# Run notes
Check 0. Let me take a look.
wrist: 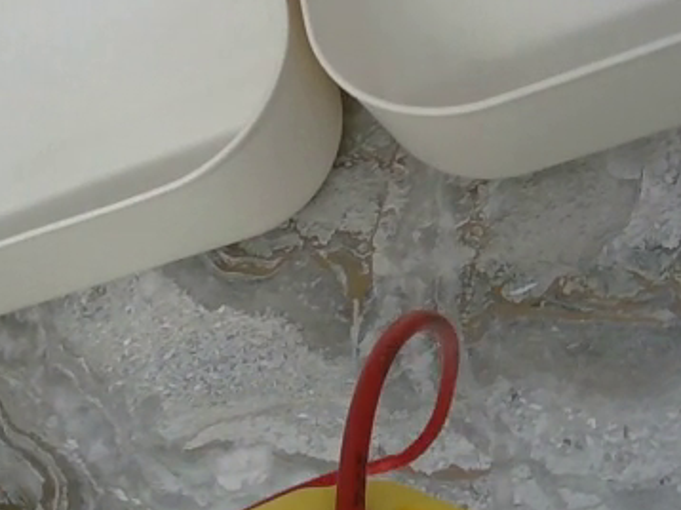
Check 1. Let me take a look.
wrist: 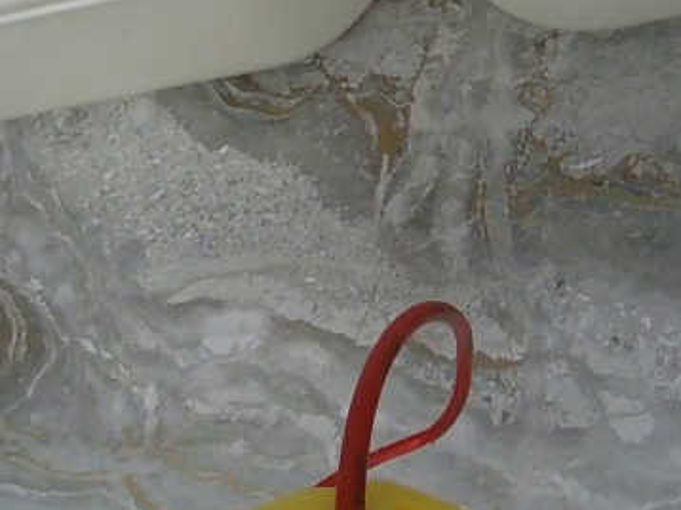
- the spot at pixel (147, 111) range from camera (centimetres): 27.6
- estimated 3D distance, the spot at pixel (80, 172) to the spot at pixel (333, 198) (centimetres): 10.1
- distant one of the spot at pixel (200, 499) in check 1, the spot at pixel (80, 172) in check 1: spot at pixel (80, 172) in check 1
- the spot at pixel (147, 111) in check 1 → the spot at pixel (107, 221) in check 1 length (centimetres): 4.4
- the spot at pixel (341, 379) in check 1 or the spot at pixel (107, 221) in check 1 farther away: spot at pixel (107, 221) in check 1
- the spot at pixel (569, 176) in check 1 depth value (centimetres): 22.8
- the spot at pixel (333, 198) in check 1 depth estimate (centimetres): 24.8
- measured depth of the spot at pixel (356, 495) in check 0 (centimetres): 8.3
